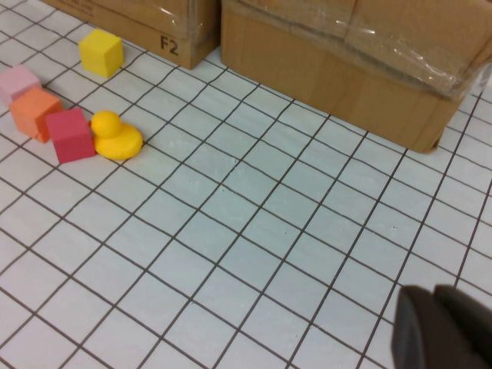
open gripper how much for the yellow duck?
51 mm

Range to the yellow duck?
462 mm

